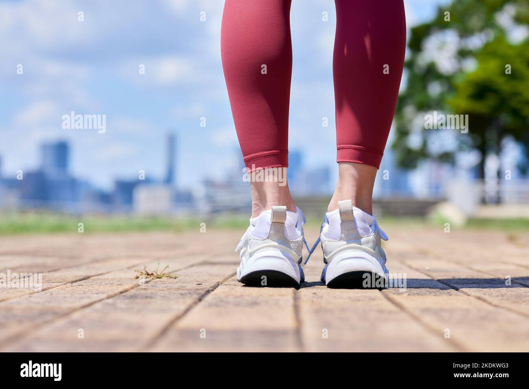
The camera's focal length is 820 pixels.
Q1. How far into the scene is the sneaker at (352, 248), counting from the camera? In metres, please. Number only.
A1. 1.092

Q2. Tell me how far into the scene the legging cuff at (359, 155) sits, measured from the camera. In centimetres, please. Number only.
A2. 110.9

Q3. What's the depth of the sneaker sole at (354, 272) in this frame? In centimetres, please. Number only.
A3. 106.3

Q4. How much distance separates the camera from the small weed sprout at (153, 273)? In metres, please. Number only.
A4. 1.235

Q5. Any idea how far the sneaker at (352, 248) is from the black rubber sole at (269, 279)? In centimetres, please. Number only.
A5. 11.8

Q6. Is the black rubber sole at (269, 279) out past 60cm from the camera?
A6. yes

